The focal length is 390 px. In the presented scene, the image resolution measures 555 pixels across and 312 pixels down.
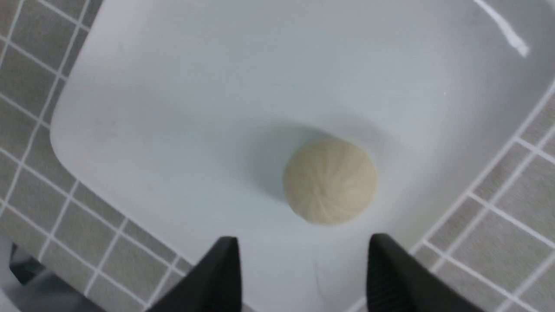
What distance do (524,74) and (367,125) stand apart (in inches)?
3.36

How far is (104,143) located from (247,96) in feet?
0.359

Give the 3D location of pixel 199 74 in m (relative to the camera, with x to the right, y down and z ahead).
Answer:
(-0.055, -0.057, 0.251)

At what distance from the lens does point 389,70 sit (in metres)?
0.222

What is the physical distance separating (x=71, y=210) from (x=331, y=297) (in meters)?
0.206

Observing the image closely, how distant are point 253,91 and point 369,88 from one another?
70 mm

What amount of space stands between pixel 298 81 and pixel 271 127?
0.108 feet

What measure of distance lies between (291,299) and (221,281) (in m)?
0.174

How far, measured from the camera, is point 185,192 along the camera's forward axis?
0.270 meters

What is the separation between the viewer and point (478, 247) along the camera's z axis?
235 mm

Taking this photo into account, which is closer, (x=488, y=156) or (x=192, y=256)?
(x=488, y=156)

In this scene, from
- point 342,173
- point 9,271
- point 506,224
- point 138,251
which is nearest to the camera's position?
point 342,173

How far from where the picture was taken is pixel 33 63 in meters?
0.286

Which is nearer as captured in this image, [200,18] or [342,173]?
[342,173]

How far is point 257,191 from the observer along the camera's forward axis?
0.257 meters

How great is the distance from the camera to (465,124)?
0.215m

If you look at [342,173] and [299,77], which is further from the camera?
[299,77]

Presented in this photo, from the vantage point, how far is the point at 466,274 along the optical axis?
0.240 meters

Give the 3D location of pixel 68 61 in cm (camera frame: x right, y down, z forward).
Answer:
(-15.3, -7.2, 27.9)

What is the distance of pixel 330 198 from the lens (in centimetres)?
20.7

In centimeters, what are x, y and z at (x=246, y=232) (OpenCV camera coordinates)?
(-2.7, 4.7, 26.5)

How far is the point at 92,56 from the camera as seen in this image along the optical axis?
0.258 meters

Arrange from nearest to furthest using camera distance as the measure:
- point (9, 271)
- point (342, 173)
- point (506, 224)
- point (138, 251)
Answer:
1. point (342, 173)
2. point (506, 224)
3. point (138, 251)
4. point (9, 271)
